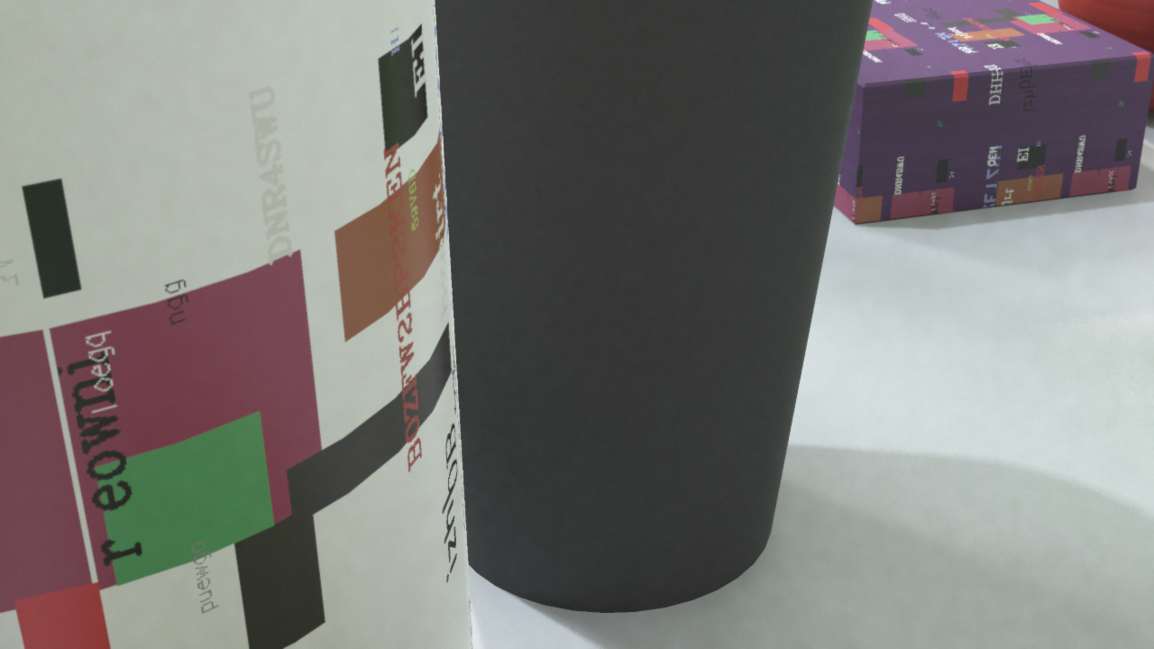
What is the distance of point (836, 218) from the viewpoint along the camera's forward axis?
0.402 m

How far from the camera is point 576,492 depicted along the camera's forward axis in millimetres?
240

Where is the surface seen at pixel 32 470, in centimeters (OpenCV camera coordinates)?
(-4.0, 1.1, 11.1)

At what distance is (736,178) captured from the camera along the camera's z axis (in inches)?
8.39

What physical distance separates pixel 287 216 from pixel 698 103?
0.321 feet

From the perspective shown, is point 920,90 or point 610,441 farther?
point 920,90

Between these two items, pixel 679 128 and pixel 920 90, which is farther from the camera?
pixel 920 90

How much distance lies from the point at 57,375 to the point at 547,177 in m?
0.108

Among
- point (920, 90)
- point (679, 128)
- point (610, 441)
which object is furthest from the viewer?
point (920, 90)

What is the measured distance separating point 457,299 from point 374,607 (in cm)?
9.5

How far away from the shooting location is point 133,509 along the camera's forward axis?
11.6 centimetres

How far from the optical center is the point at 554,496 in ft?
0.792

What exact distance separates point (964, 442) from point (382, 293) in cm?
19.6

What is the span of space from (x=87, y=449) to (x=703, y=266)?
0.397 ft

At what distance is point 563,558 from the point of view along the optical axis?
24.8 cm

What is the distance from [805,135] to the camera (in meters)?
0.218

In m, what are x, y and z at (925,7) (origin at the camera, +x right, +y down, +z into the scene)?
(0.101, -0.092, 0.443)

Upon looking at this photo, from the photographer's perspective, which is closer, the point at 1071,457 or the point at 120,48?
the point at 120,48

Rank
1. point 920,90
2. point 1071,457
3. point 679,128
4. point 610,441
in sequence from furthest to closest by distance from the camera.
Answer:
point 920,90, point 1071,457, point 610,441, point 679,128

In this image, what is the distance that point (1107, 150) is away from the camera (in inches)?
16.05

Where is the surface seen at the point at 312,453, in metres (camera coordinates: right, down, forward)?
(-0.022, 0.011, 0.127)

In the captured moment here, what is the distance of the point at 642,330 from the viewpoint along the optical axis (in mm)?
223

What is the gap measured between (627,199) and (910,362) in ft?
0.454
